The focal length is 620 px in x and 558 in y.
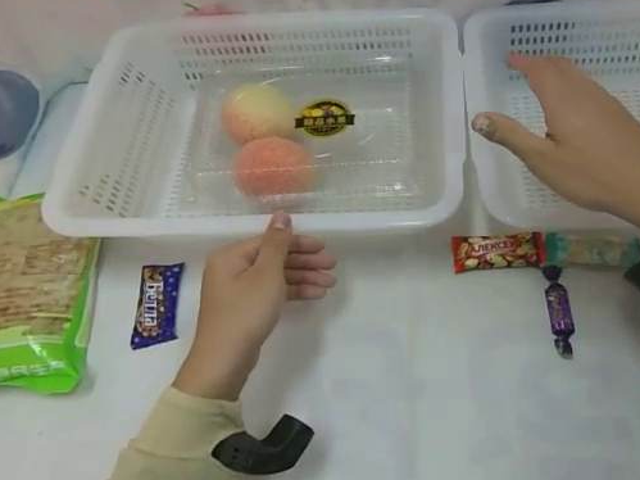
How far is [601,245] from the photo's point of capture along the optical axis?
0.536 meters

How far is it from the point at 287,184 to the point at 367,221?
100mm

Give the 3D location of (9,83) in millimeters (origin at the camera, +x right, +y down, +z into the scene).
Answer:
(-316, -183, 696)

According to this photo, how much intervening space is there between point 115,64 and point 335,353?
379 mm

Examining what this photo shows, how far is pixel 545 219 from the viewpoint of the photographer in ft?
1.816

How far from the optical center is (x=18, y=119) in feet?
2.369

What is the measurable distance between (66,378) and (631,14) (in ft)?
2.086

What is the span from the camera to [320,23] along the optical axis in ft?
2.029

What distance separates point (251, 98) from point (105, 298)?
244 millimetres

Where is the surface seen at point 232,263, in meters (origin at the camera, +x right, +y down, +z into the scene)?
(-0.059, 0.017, 0.460)

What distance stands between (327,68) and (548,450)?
17.84 inches

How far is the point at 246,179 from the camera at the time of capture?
58.1cm

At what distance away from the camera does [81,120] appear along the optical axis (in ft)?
2.000

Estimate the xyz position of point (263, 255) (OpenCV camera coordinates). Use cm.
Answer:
(-3.9, 1.1, 46.8)

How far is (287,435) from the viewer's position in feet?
1.478

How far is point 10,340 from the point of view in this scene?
598mm

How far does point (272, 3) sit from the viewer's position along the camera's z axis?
1.983ft
